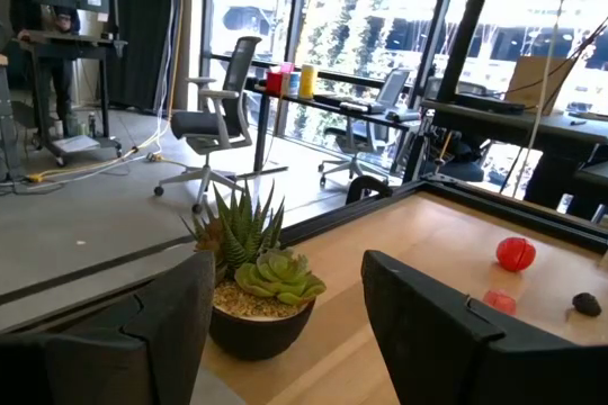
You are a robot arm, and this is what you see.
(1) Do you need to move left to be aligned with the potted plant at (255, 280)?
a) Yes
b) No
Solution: a
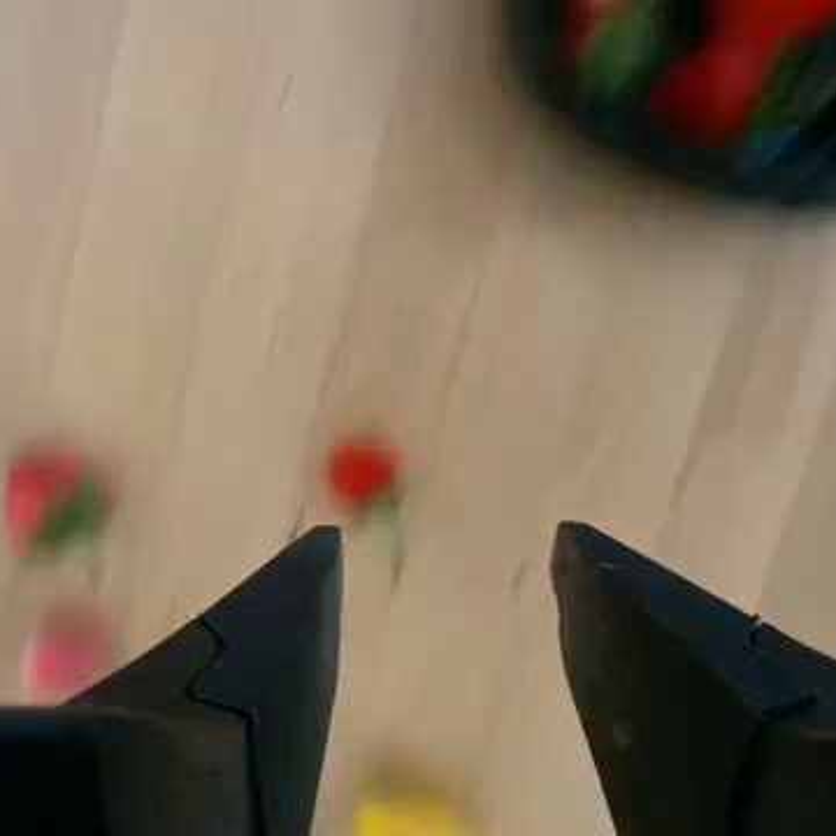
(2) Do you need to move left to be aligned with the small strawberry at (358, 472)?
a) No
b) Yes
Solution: b
